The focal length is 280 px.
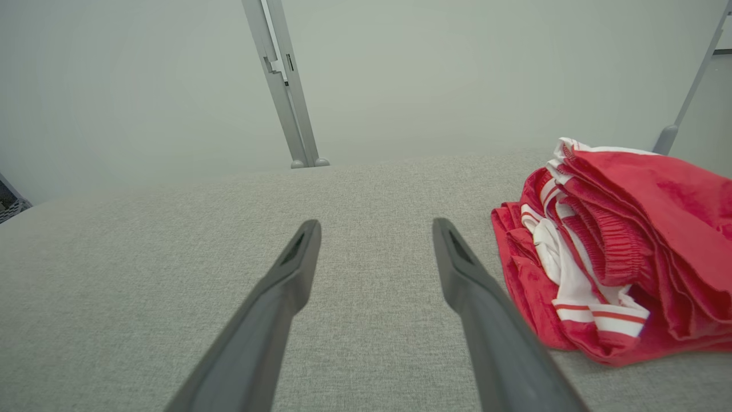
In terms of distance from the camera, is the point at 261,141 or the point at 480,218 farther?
the point at 261,141

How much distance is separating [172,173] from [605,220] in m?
0.998

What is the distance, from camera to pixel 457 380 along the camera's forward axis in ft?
0.602

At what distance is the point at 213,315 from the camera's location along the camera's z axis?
242 millimetres

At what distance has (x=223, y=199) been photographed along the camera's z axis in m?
0.402

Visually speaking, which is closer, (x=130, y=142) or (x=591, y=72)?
(x=591, y=72)

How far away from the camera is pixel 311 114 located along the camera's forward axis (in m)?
0.721

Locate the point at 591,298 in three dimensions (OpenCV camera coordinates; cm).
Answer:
(16.6, 6.8, 20.2)

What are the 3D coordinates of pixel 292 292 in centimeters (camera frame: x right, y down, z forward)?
(-2.1, 2.5, 8.1)

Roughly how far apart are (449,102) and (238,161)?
598 mm

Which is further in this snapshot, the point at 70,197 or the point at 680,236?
the point at 70,197

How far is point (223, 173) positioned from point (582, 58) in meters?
0.964

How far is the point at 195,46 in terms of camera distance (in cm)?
64.1

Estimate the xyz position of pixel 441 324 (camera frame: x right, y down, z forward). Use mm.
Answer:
(58, 91, 214)

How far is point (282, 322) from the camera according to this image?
0.235 ft

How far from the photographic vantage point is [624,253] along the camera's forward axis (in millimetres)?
171

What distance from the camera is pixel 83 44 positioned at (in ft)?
2.105

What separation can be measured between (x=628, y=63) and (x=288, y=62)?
783 millimetres

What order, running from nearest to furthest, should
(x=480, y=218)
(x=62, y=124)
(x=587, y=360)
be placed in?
(x=587, y=360) < (x=480, y=218) < (x=62, y=124)

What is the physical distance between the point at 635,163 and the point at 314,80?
62.3 cm

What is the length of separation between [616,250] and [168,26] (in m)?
0.865

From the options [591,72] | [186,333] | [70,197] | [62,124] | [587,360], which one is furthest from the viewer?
[62,124]

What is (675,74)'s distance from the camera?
0.624 meters
